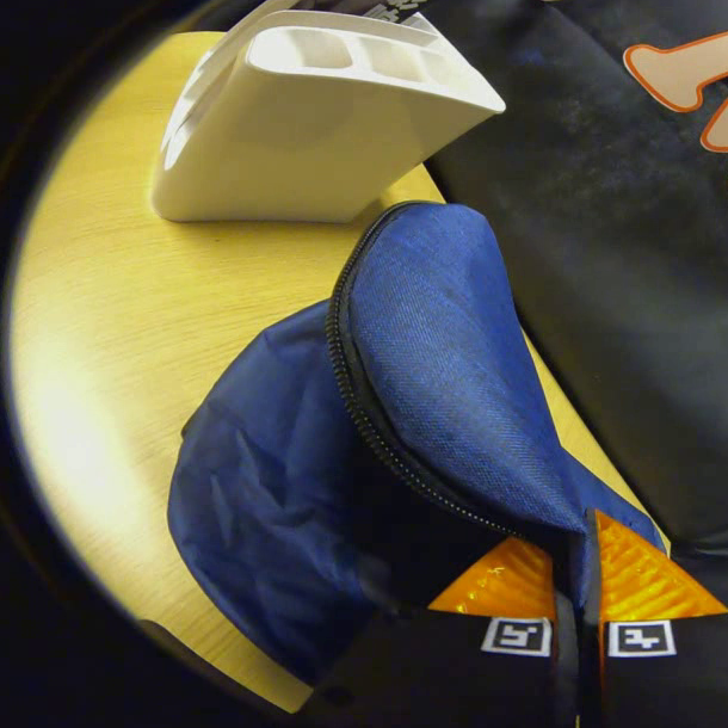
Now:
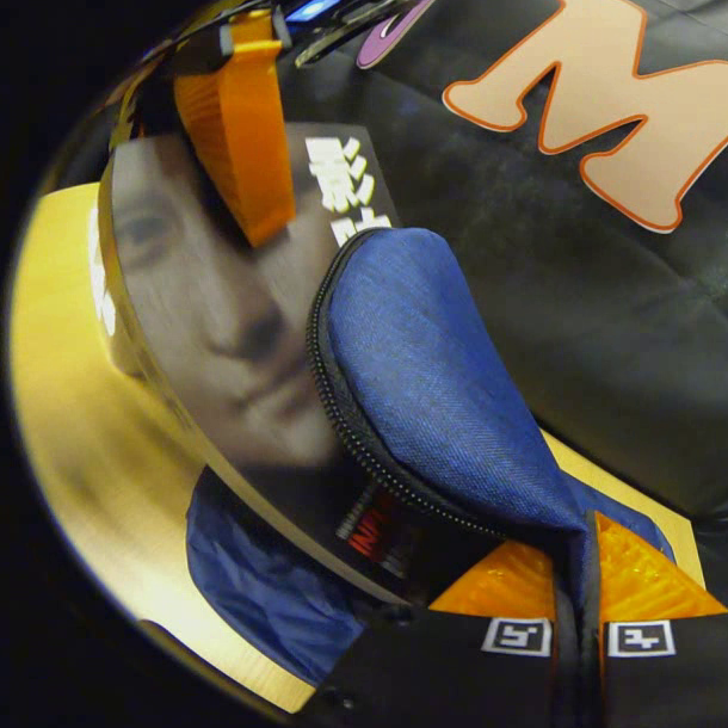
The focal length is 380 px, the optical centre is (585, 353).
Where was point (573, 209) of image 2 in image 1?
[706, 210]
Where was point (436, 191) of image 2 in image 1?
[572, 140]
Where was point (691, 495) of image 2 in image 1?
[685, 519]
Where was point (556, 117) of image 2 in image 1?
out of view
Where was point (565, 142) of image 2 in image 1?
[727, 145]
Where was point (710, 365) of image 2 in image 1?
out of view
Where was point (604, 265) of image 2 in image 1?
[712, 277]
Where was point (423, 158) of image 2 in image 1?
[571, 103]
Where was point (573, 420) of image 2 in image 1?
[609, 410]
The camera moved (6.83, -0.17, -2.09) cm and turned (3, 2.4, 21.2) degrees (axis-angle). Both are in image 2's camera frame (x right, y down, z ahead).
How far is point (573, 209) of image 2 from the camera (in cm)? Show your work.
In image 1: (706, 210)
Lens distortion: too large to triangulate
Depth ≈ 44.5 cm
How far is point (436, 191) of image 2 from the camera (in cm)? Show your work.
In image 1: (572, 140)
Lens distortion: too large to triangulate
Depth ≈ 45.4 cm
